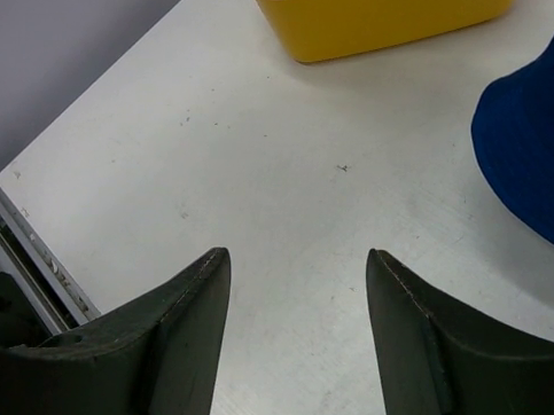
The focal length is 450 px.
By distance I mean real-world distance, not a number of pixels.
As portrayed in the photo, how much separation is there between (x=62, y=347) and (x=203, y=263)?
0.06 meters

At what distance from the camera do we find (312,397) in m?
0.40

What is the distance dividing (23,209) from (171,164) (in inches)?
8.40

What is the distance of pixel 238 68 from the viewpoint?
592mm

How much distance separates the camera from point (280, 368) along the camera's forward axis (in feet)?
1.37

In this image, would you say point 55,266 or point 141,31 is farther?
point 141,31

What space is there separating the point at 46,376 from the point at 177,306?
0.157ft

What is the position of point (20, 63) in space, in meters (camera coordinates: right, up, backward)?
(-0.352, 0.198, -0.625)

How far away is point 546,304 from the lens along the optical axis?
37.0 cm

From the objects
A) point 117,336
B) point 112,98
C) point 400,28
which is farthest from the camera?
point 112,98

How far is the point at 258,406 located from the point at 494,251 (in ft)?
0.83

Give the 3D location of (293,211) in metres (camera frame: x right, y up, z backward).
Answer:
(0.017, -0.004, -0.480)

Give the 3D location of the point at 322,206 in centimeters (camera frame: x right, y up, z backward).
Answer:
(4.8, 0.1, -47.1)

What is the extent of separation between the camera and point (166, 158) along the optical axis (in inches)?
22.16

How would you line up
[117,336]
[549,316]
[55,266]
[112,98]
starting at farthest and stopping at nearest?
[112,98] > [55,266] > [549,316] > [117,336]

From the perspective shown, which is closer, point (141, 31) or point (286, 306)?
point (286, 306)

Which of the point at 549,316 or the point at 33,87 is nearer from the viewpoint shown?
the point at 549,316

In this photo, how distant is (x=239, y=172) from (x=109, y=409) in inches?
18.32

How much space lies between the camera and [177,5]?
0.69 meters

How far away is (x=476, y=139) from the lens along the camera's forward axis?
0.33m

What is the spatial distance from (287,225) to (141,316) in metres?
0.39

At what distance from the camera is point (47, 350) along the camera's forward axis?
66mm

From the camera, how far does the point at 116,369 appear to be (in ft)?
0.21
